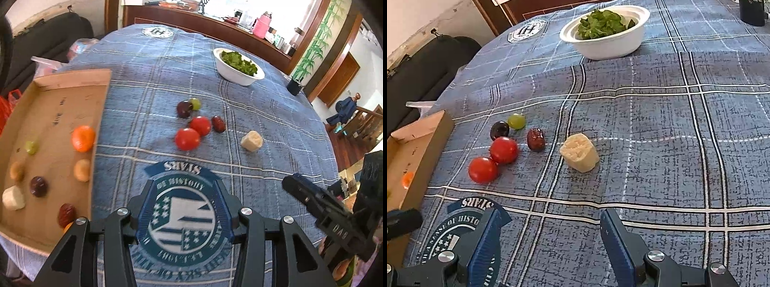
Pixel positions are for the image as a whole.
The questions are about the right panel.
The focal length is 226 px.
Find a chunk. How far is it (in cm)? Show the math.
Position in the image: (580, 152)
Opposite edges: (567, 137), (592, 169)
Span in the image = √((592 - 567)² + (169 - 137)²) = 41 px
True span ≈ 3.7 cm
Depth = focal length · true span / span in the image = 226 · 3.7 / 41 = 20.4 cm
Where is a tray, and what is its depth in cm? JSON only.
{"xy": [407, 155], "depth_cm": 41.0}
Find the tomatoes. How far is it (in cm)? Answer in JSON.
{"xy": [483, 170], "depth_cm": 24.5}
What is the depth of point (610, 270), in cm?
14.3
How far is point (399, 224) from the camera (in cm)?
14.2
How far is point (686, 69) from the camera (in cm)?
23.9
